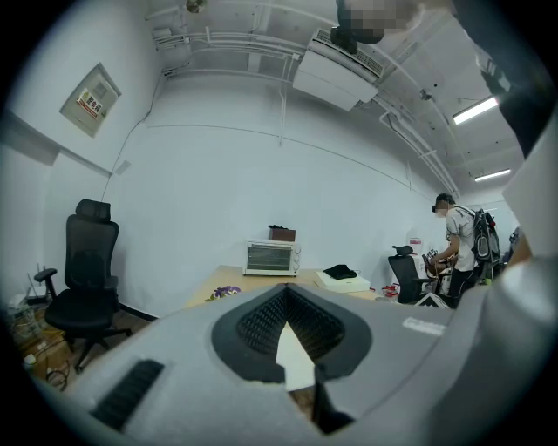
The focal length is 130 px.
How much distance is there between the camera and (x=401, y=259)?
1.33m

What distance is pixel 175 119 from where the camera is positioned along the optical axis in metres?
1.00

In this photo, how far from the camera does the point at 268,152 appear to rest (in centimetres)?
123.5

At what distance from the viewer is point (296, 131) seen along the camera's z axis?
1.34m

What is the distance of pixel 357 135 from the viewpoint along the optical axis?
1585mm

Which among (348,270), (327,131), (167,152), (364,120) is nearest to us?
(348,270)

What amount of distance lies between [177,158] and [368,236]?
2276mm

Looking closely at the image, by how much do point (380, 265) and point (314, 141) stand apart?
1.82 metres

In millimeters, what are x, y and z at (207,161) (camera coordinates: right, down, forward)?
(-710, -559, 1081)

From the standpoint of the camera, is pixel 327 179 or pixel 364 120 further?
pixel 364 120

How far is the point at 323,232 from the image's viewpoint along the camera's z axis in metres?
1.31

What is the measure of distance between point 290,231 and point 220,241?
613mm

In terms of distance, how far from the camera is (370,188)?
1.54 metres

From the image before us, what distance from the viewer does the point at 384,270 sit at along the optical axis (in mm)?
1529

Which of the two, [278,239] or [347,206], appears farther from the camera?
[347,206]

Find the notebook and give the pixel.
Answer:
(291, 353)

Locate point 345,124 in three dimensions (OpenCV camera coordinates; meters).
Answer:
(0.911, -1.401, 1.544)

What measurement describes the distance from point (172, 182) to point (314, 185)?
1393 mm
